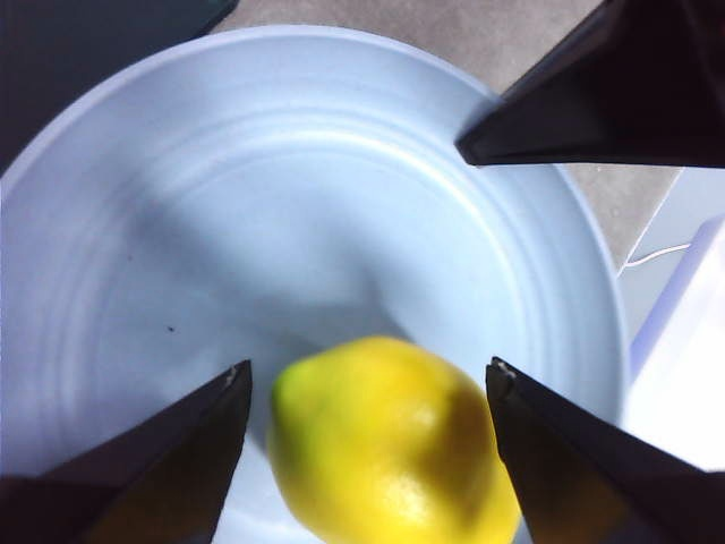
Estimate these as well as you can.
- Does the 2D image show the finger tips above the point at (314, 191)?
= no
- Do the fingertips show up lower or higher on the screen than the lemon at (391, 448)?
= higher
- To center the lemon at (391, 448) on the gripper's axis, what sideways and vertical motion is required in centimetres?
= 0.5 right, 1.0 down
